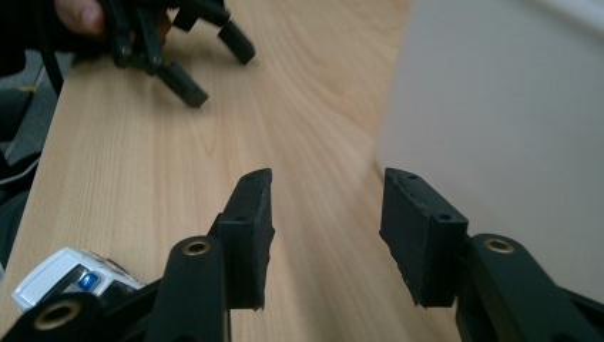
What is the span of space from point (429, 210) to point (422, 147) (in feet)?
0.313

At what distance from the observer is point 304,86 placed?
0.304 m

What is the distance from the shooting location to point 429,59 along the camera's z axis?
0.139m

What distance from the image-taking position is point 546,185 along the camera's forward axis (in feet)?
0.326

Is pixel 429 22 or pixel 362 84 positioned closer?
pixel 429 22

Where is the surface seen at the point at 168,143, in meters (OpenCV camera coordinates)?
(-0.107, -0.022, 0.248)

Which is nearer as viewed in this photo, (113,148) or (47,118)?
(113,148)

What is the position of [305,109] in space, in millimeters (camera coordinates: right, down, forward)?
(4, -57, 282)

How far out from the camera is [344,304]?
0.574 feet

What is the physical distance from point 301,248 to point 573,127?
146mm

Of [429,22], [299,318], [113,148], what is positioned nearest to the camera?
[429,22]

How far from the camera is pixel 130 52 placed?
0.231 metres

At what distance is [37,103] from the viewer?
1.218 m

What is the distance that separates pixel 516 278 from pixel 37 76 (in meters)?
1.773

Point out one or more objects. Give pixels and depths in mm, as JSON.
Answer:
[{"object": "car", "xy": [73, 278], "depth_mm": 139}]

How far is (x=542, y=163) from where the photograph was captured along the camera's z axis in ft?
0.324

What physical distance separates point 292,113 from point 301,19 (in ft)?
0.600

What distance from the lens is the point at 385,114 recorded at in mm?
193
